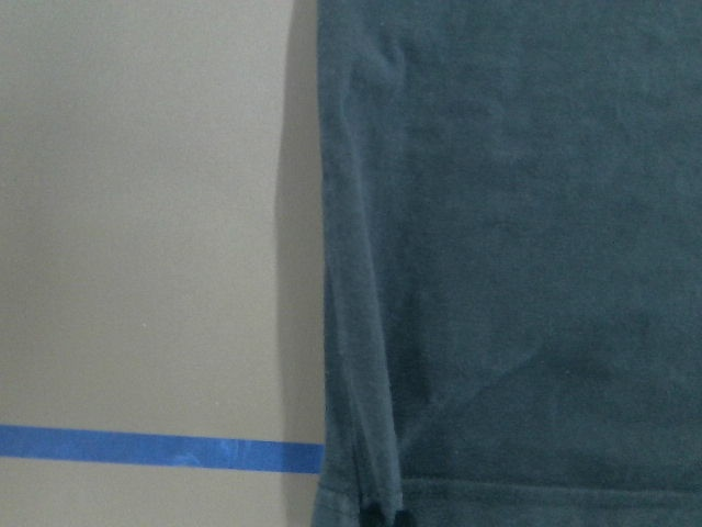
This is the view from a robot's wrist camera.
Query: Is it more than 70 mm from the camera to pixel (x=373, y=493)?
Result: Yes
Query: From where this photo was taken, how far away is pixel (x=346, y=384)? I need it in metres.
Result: 0.174 m
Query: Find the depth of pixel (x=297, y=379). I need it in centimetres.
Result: 17.9 cm
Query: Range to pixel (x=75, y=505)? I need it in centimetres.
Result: 16.4 cm
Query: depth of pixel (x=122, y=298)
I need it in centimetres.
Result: 17.5 cm
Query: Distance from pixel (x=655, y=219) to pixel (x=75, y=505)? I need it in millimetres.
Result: 235 mm
